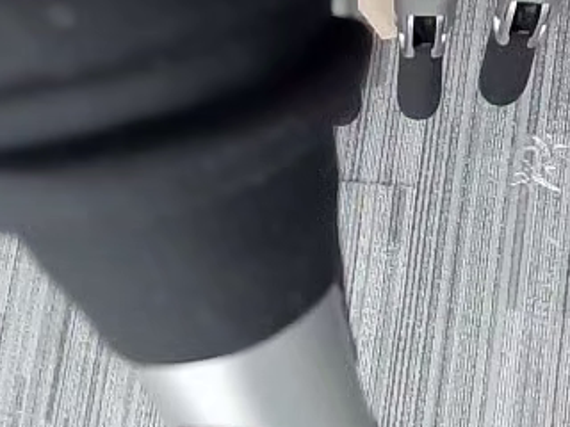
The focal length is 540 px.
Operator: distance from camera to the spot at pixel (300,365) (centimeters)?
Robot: Approx. 5.9 centimeters
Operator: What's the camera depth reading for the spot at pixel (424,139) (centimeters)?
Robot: Approx. 62.0 centimeters
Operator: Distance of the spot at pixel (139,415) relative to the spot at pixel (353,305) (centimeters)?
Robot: Approx. 35.0 centimeters
